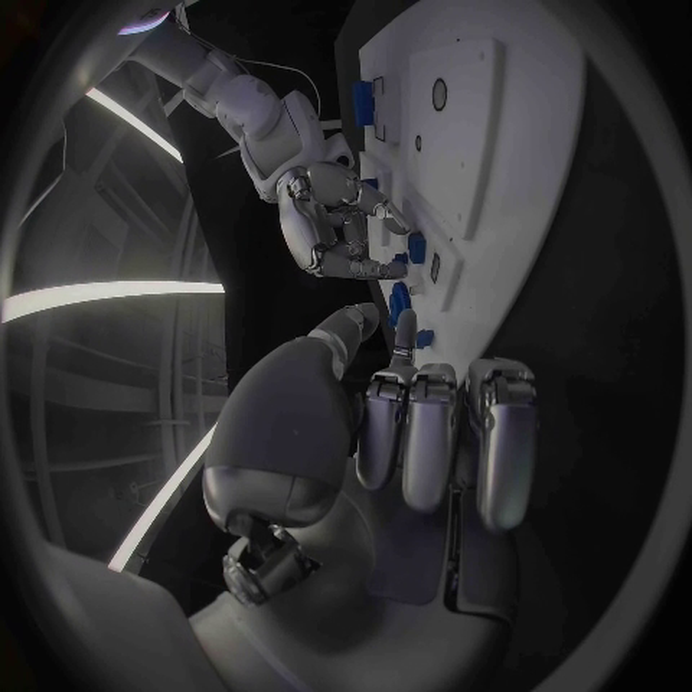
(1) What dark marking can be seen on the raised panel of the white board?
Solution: A dark oval outline
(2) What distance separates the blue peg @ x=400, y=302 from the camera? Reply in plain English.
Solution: Estimated at 26.9 cm.
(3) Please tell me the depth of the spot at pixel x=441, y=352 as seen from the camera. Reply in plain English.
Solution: 19.6 cm from the camera.
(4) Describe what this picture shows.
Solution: Two robotic hands reach toward a pale board with several small blue parts on it, with bright strips of light against a dark background on the left.
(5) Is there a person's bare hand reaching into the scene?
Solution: No, there is no bare human hand in view.
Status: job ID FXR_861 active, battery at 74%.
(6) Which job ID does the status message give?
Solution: FXR_861
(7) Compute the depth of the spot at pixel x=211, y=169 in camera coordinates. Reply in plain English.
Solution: About 88.4 cm.
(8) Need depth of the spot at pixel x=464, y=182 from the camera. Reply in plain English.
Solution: 9.8 cm.
